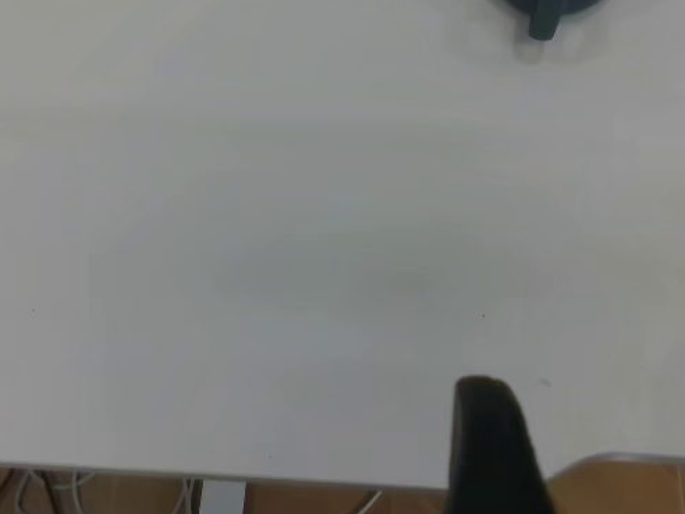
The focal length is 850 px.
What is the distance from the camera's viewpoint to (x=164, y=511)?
1237mm

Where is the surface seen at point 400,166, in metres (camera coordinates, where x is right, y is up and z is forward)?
(0.035, 0.055, 0.518)

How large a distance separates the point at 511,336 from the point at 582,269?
0.059 m

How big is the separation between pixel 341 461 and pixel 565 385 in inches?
4.99

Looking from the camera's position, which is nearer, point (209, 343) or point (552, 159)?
point (209, 343)

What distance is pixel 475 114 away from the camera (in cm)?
53.2

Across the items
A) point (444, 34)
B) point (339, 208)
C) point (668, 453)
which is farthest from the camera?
point (444, 34)

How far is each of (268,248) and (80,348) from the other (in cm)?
11.8

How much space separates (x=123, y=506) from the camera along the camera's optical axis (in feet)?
4.068

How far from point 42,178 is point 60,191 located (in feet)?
0.049

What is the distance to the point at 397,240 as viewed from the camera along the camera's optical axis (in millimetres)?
497

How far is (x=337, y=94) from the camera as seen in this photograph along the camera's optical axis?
0.541 meters

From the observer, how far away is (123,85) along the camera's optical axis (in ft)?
1.789

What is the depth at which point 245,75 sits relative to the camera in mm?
547

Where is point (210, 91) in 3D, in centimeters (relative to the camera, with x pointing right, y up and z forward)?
(-8.4, 10.6, 54.3)

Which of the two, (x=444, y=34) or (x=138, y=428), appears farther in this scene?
(x=444, y=34)

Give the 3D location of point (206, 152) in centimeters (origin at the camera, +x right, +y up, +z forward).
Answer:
(-8.4, 6.5, 52.4)

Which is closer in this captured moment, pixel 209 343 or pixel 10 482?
pixel 209 343

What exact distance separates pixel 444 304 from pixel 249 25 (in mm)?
232

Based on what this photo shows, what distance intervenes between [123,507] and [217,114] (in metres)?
0.869

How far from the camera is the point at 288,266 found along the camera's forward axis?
492mm

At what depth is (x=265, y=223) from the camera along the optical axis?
1.652ft

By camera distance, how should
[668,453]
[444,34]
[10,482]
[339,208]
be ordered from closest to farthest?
[668,453]
[339,208]
[444,34]
[10,482]
